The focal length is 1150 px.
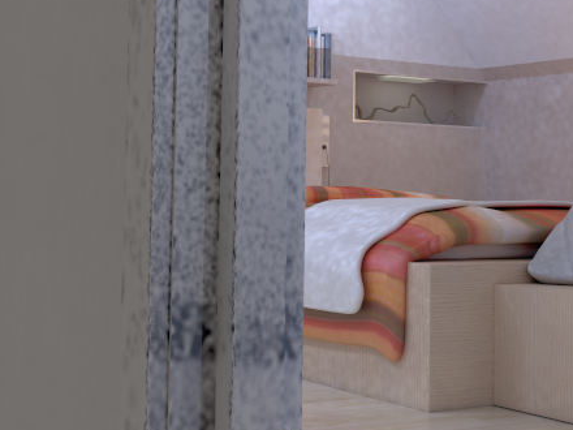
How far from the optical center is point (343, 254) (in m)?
3.09

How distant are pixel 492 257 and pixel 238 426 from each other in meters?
1.98

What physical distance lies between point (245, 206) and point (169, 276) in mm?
115

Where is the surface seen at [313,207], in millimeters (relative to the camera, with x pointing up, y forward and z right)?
(23, 3466, 79)

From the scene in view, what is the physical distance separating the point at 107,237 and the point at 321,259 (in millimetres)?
1435

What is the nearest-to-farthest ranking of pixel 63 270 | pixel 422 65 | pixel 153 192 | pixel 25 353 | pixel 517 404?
pixel 153 192 → pixel 63 270 → pixel 25 353 → pixel 517 404 → pixel 422 65

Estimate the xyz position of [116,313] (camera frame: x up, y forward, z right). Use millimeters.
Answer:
(-147, 1737, -255)

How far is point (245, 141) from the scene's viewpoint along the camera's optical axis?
51.1 inches

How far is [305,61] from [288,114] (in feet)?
0.24

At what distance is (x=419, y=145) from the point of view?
683 centimetres

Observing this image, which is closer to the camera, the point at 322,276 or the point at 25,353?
the point at 25,353

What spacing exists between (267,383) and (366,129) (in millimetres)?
5345

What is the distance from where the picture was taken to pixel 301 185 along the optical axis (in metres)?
1.36

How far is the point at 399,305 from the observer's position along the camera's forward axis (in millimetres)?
2949

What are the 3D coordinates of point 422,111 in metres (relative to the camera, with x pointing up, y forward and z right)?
(0.65, 7.23, 0.85)

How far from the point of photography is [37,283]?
1997mm

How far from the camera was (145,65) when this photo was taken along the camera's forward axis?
1.29m

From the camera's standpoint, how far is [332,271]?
122 inches

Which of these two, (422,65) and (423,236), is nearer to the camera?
(423,236)

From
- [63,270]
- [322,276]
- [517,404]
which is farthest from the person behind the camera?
[322,276]

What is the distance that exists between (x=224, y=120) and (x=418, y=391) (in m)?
1.74

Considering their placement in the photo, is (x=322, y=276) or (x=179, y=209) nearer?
(x=179, y=209)

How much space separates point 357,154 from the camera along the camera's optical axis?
21.6ft
